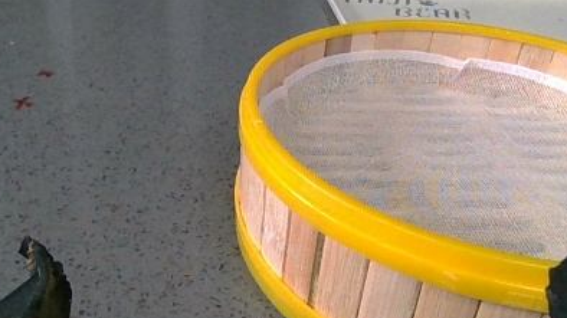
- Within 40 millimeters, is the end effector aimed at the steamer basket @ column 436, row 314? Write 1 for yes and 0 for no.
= 0
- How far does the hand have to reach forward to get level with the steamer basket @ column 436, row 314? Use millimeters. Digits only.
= 56
